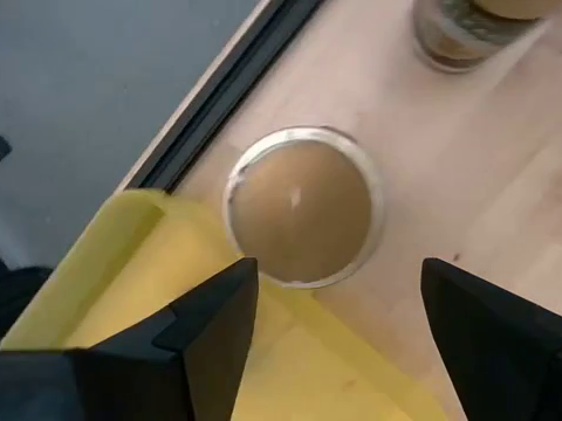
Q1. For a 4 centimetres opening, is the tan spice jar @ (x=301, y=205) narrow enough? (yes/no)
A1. No.

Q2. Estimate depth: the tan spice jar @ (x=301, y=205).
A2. 13.3 centimetres.

